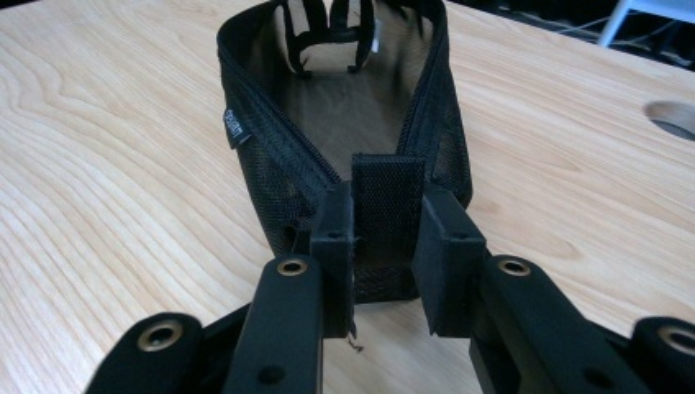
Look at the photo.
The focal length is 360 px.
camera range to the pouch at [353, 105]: 9 inches.
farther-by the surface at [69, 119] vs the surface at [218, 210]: 2 inches.
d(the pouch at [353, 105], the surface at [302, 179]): 6 inches.
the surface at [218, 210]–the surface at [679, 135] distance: 12 inches.
